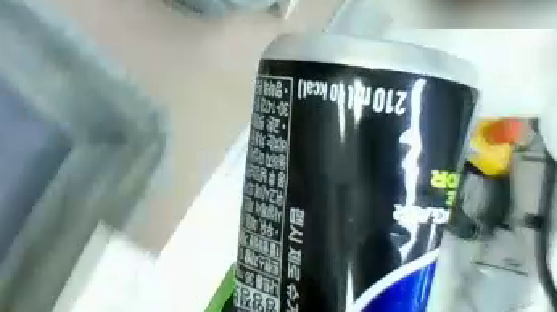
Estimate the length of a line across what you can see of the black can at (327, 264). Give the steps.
Actual size ≈ 4.0 cm
Endpoints: (238, 252), (432, 280)
Apparent size = √((432 − 238)² + (280 − 252)²) = 196 px
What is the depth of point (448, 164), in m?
0.109
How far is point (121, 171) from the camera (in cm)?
38.5
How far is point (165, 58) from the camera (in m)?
0.436
